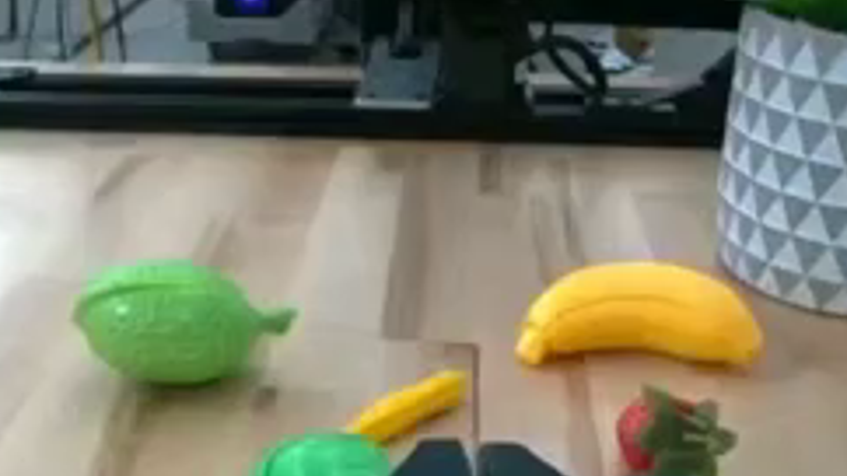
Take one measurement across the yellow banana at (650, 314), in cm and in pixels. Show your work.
Actual size: about 8.9 cm
Endpoints: (530, 314), (750, 314)
Apparent size = 750 - 530 = 220 px
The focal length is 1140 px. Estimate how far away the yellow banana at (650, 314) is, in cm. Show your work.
Distance = focal length * actual size / apparent size = 1140 * 8.9 / 220 = 46.1 cm
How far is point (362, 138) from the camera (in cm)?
71.7
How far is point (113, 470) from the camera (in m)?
0.40
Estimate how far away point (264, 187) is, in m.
0.64
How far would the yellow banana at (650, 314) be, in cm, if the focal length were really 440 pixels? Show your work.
Distance = focal length * actual size / apparent size = 440 * 8.9 / 220 = 17.8 cm
